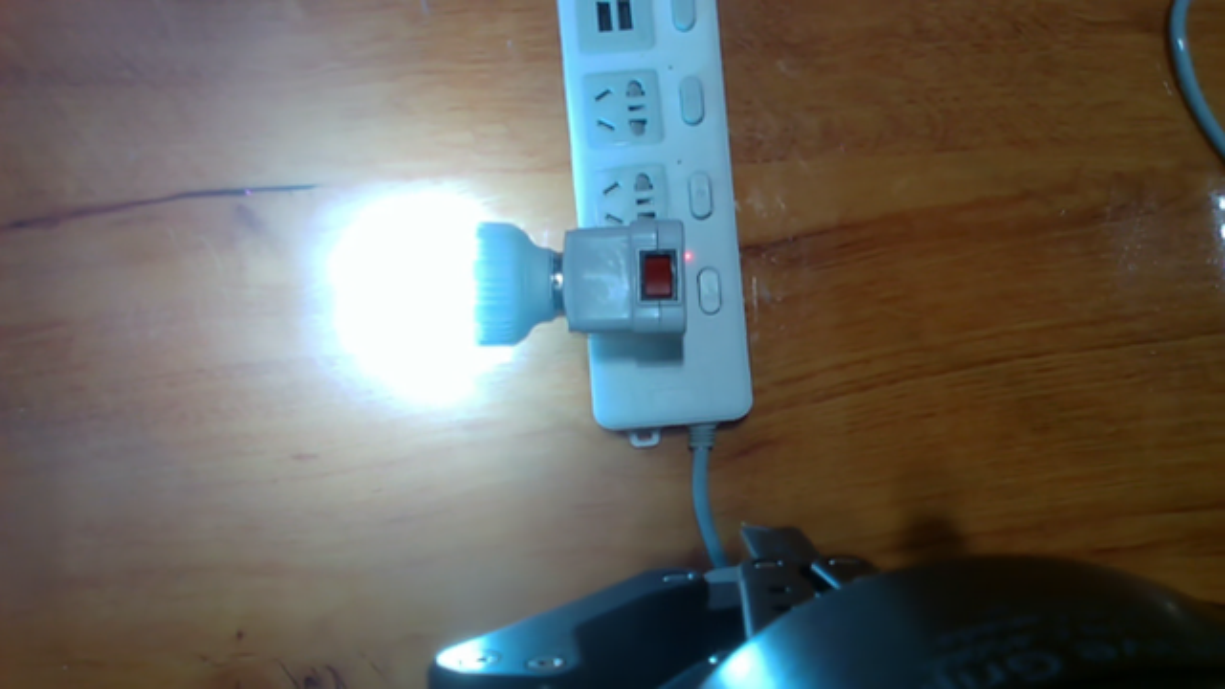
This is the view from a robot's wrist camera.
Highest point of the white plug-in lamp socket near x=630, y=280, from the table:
94 millimetres
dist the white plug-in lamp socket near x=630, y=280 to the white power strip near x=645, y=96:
107 millimetres
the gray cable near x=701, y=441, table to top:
20 millimetres
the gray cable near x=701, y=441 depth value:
386 millimetres
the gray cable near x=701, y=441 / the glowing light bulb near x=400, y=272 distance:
163 millimetres
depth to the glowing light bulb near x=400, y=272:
412 millimetres
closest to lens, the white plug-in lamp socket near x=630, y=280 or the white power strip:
the white plug-in lamp socket
